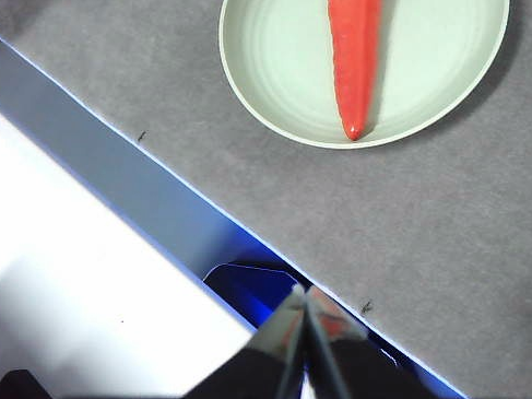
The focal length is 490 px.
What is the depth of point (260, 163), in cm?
35.8
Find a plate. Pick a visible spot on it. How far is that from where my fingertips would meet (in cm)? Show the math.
Where the fingertips would meet: at (306, 302), depth ≈ 13.4 cm
Plate: at (445, 12), depth ≈ 34.6 cm
Ahead = object depth - fingertip depth = 34.6 - 13.4 = 21.2 cm
Right of the fingertips ≈ 9.7 cm
Down from the fingertips ≈ -16.2 cm
Total distance = √(ahead² + right² + down²) = √(21.2² + 9.7² + (-16.2)²) = 28.4 cm
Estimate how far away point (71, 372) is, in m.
0.358
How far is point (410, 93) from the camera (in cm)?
33.8
